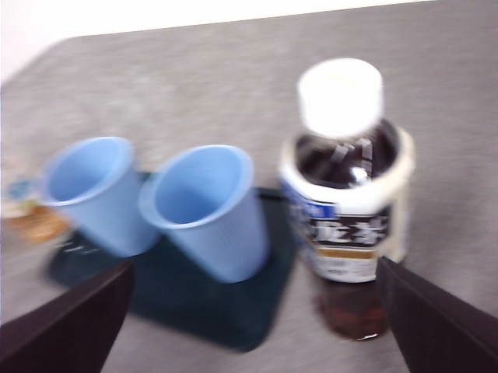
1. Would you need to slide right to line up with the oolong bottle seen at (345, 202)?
yep
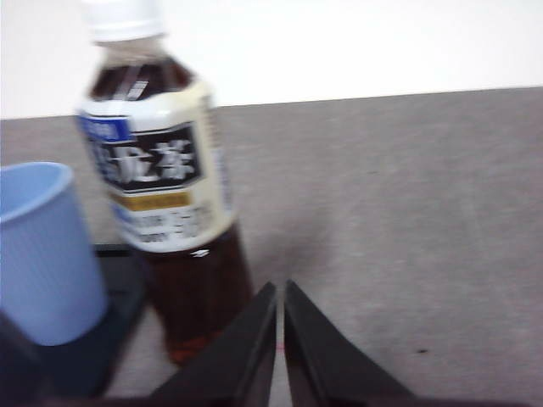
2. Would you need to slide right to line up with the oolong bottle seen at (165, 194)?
nope
